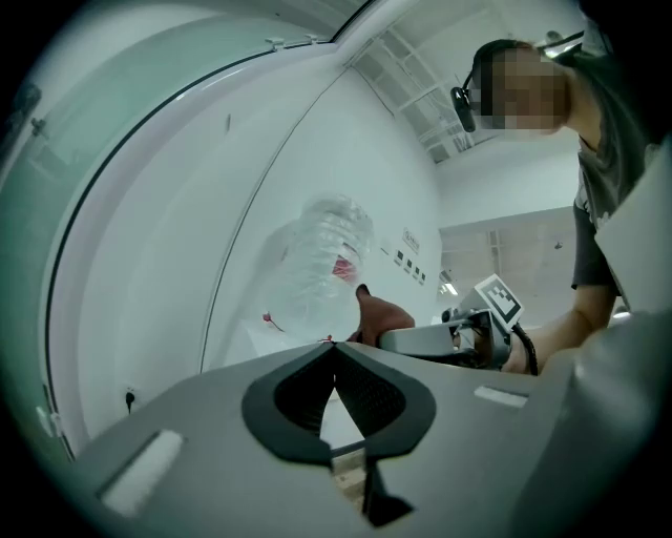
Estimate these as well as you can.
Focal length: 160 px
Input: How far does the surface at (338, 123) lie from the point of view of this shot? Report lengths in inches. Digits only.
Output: 29.6
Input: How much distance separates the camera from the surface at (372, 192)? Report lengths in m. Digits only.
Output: 0.879
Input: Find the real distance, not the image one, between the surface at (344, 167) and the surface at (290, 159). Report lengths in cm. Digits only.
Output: 30.7
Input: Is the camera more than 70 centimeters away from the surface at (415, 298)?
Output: Yes
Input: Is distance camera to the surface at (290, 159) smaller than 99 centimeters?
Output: Yes
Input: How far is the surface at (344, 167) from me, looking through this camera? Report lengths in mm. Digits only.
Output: 761
